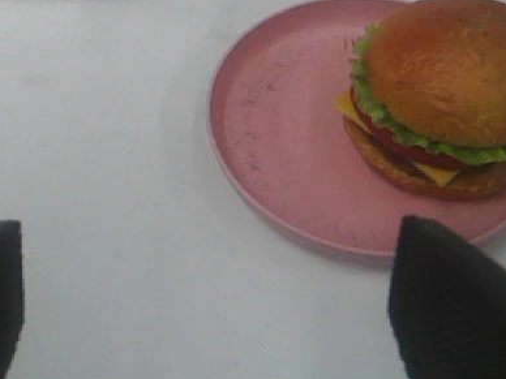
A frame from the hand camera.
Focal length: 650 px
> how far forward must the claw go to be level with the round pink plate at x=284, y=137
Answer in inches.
The round pink plate at x=284, y=137: 11.5 in.
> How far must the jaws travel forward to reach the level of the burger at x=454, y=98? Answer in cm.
Roughly 21.7 cm.
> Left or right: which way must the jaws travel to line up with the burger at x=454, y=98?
Right, judging by the image.
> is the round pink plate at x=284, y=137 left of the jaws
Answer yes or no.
no
